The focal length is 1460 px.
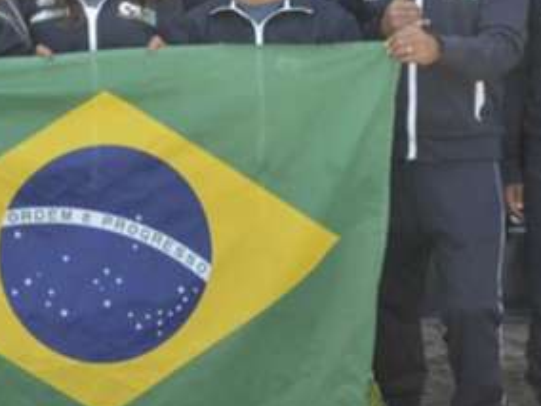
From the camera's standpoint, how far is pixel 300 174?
4.14 meters

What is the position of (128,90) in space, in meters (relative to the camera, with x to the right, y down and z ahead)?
(-0.39, -0.31, 4.03)

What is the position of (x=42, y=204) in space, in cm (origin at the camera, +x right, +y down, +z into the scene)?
(-63, 1, 400)

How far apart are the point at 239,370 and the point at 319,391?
250 millimetres

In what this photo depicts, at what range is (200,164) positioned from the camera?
408 centimetres

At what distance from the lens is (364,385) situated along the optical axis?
4251 mm

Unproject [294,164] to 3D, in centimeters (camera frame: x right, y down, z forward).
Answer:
(7, -11, 414)

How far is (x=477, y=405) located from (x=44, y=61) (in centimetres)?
164

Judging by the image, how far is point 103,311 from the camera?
4033 mm

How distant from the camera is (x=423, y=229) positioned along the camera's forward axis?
4.43 m

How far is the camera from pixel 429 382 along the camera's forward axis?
5.70 m

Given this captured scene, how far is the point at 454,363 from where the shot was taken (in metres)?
4.50

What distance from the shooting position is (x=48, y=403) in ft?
13.3

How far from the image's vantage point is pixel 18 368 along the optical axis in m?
4.01

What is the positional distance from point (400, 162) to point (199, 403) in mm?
946

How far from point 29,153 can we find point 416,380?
153cm

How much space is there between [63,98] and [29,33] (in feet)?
0.94

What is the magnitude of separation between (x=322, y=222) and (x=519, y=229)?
2.47 m
